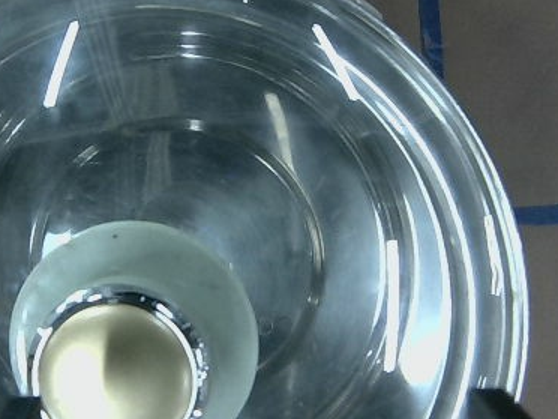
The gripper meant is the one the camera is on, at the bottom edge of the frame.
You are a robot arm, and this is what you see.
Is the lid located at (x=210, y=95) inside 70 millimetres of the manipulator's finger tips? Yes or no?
no
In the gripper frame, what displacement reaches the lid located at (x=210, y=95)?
7 millimetres to the left, 71 millimetres up and 135 millimetres forward
